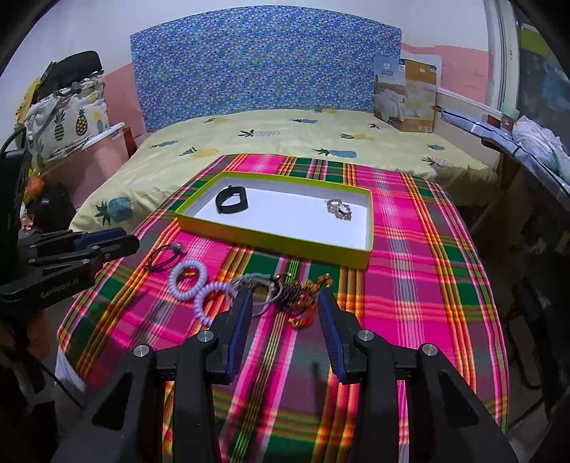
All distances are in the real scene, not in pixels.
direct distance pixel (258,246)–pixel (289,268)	49 mm.
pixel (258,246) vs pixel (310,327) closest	Pixel (310,327).
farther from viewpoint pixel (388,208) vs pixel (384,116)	Pixel (384,116).
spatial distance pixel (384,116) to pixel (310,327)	1642 mm.
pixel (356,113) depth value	1367 mm.
